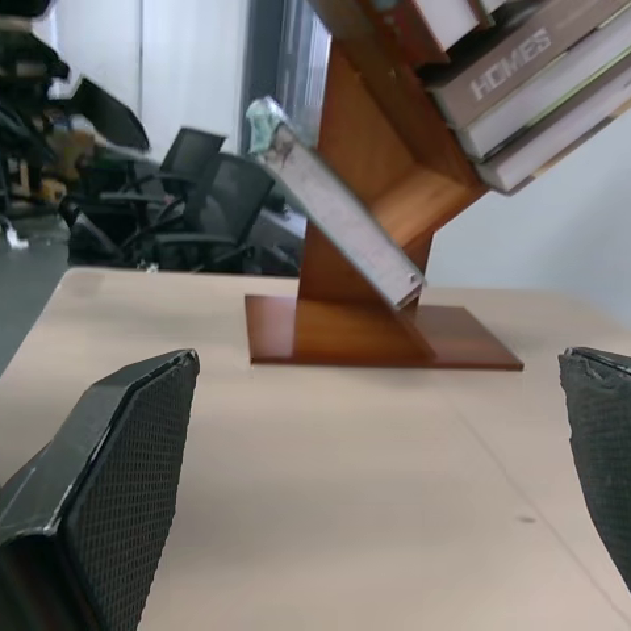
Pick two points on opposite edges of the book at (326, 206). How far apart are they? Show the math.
True size ≈ 3.6 cm
Edge pixels: (310, 220), (347, 189)
Size in the image = √((347 - 310)² + (220 - 189)²) = 48 px
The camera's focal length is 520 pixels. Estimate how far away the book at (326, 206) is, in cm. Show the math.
Depth = focal length × true size / size in the image = 520 × 3.6 / 48 = 39.0 cm
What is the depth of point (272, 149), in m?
0.373
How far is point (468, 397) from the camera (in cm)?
47.8
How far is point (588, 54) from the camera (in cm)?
40.6
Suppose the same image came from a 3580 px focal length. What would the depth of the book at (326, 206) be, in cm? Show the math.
Depth = focal length × true size / size in the image = 3580 × 3.6 / 48 = 268.5 cm
